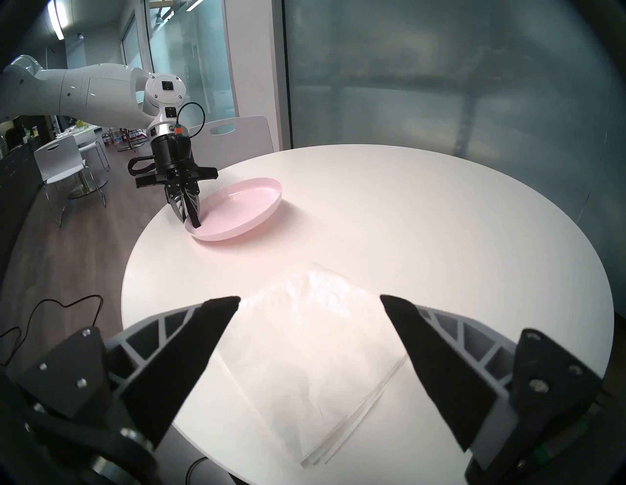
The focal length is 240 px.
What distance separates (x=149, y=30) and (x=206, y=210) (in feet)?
13.865

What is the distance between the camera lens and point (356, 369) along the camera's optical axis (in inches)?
8.39

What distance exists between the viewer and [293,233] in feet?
1.313

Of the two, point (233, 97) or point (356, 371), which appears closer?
point (356, 371)

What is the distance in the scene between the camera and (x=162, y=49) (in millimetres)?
2536

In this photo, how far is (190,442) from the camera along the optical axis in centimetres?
16.2

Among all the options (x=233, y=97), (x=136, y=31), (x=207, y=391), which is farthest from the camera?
(x=136, y=31)

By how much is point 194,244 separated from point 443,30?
963mm

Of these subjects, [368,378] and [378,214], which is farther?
[378,214]

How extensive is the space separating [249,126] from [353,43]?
0.606 m

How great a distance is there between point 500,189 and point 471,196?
0.369ft

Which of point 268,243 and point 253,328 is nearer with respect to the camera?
point 253,328

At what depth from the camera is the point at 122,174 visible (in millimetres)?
3122

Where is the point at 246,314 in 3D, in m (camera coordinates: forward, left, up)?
(0.268, 0.073, -0.090)

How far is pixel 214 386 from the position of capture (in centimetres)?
20.4

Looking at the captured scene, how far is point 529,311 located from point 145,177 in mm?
605

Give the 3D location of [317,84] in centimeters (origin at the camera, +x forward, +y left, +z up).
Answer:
(110.9, -3.7, 74.2)

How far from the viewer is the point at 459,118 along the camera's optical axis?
2.453 feet

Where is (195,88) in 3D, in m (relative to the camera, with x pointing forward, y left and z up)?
(2.260, 1.185, 1.541)

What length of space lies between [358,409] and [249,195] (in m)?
0.426

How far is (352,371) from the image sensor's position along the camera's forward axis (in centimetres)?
21.1

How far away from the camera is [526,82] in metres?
0.531

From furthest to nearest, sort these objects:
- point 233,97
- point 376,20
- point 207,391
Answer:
point 233,97
point 376,20
point 207,391
